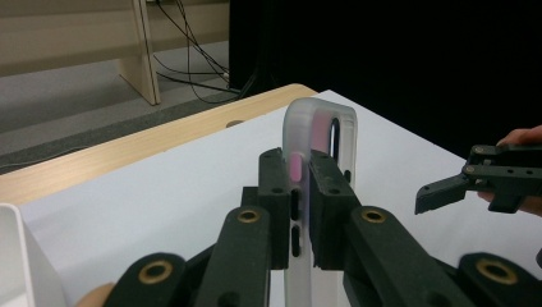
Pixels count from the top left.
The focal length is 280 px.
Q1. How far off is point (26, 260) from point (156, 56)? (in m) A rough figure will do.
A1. ~2.34 metres

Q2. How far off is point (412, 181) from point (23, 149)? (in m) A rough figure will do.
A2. ~1.69 metres

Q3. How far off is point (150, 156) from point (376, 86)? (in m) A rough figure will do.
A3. ~0.90 metres

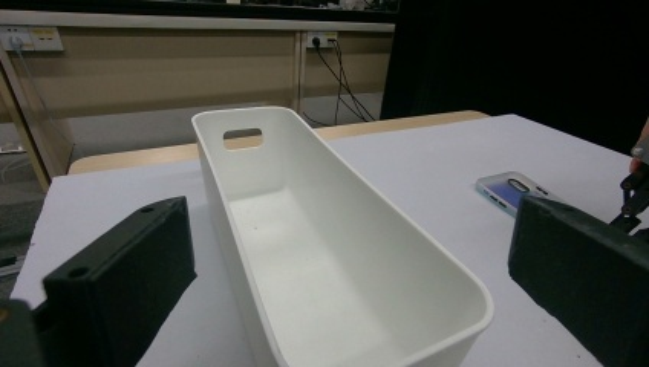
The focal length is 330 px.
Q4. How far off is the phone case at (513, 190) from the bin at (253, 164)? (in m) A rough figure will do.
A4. ~0.31 metres

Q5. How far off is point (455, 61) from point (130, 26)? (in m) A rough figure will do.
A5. ~1.33 metres

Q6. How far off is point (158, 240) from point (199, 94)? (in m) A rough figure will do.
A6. ~1.70 metres

